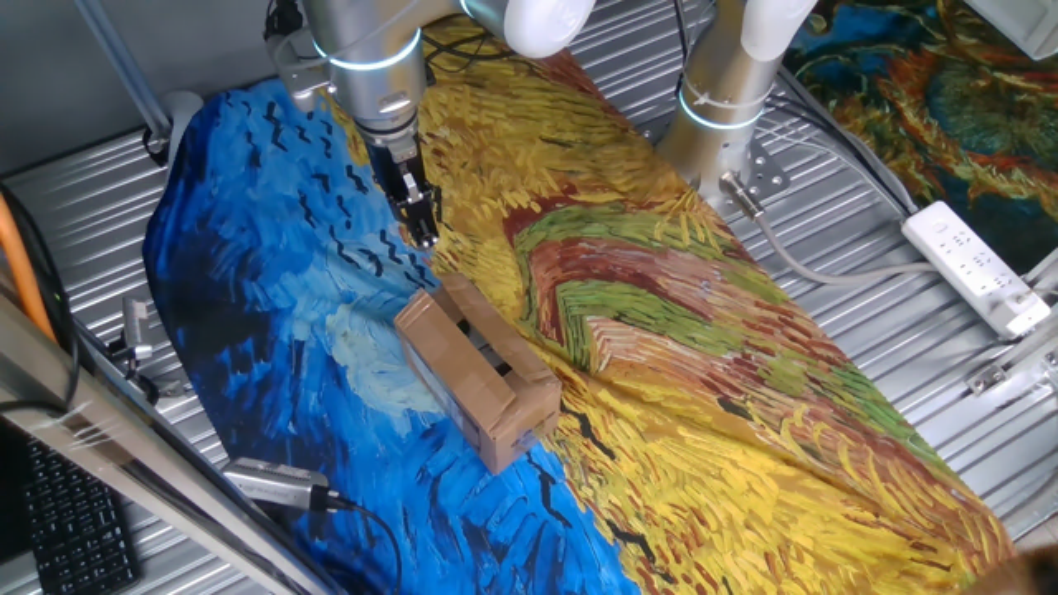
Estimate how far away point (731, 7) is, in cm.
93.0
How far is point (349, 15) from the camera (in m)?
0.645
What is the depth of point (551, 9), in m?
0.633
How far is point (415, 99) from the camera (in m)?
0.765
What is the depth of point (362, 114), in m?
0.755
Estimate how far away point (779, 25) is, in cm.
93.1
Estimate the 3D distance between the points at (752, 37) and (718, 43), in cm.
5.8
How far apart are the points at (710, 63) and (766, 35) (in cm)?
9.5
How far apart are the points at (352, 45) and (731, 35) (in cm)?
51.5
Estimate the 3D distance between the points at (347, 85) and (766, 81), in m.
0.588
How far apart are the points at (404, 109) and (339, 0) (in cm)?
14.5
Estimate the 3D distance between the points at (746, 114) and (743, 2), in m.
0.202
